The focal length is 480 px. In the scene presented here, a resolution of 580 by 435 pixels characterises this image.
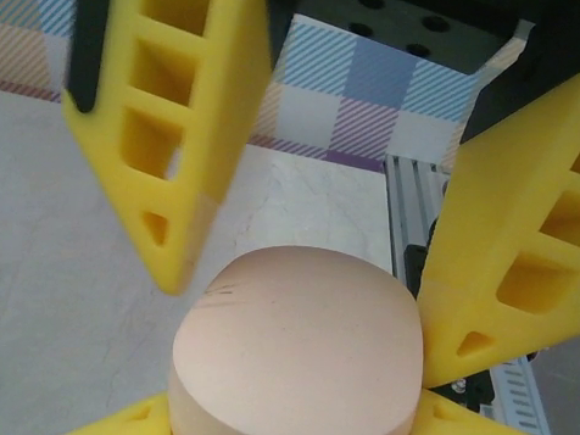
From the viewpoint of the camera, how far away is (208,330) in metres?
0.073

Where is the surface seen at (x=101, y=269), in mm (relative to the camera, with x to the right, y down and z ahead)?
(-187, 52, 470)

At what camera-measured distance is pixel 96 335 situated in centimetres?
41.2

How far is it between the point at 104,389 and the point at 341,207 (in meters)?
0.362

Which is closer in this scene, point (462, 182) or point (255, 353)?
point (255, 353)

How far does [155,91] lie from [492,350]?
0.074 metres

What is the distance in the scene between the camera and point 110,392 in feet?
1.224

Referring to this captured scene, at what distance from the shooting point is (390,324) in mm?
80

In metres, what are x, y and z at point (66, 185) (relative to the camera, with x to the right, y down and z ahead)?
(-0.262, -0.037, 0.558)

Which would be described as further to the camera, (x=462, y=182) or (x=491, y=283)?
(x=462, y=182)

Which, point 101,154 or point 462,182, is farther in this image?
point 462,182

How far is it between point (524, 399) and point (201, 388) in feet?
1.535

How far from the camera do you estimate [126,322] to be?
0.428 meters

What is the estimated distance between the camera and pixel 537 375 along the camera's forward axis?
0.464 meters

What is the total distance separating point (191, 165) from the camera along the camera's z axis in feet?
0.254

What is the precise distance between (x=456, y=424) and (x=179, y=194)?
2.33 inches

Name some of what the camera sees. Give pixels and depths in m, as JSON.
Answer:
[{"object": "pink charging case", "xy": [295, 338], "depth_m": 0.073}]

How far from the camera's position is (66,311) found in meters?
0.426
